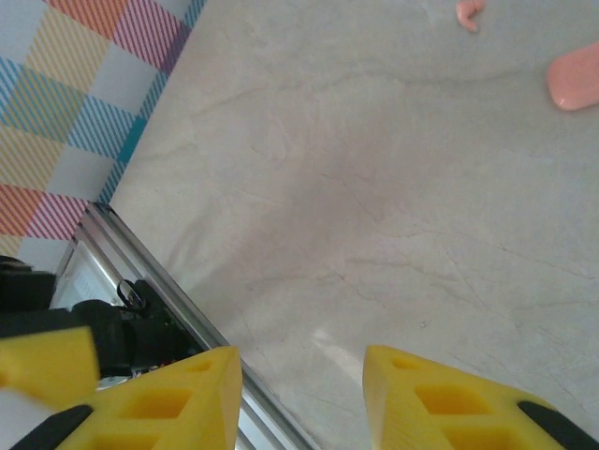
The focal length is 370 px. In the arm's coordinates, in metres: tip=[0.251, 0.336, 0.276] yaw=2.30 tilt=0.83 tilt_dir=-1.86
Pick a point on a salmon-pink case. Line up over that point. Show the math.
Salmon-pink case: pixel (576, 75)
Where the gripper would land: (453, 323)
Gap right in the picture: about 0.109 m
Gap up in the picture: about 0.183 m
Picture right, in the arm's axes = (cos(yaw), sin(yaw)) = (cos(2.30), sin(2.30)) = (-0.666, 0.746)
Picture up, in the arm's axes = (-sin(yaw), cos(yaw)) = (-0.746, -0.666)
Move = gap right * picture right + gap up * picture up = 0.109 * (-0.666, 0.746) + 0.183 * (-0.746, -0.666) = (-0.209, -0.041) m
Goal = tip + move = (0.251, 0.336) + (-0.209, -0.041) = (0.042, 0.295) m
Length of the move = sqrt((-0.209)^2 + (-0.041)^2) = 0.213 m
Lined up to begin with (within 0.02 m)? 0.213 >= 0.02, so no
